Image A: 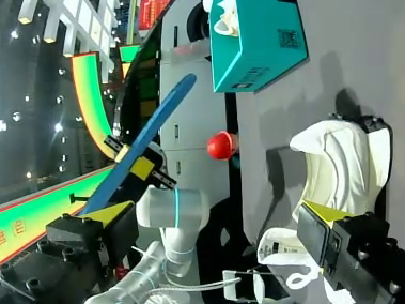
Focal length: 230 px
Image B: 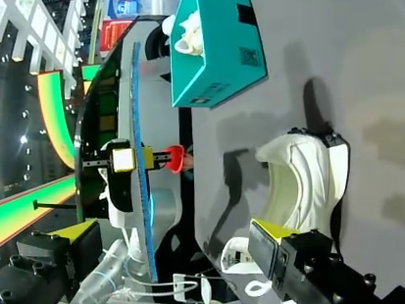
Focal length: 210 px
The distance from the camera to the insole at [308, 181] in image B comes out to 22 cm.
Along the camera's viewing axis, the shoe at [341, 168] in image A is 22 cm out.
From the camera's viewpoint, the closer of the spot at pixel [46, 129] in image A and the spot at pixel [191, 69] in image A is the spot at pixel [191, 69] in image A.
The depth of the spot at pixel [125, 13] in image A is 648 cm.
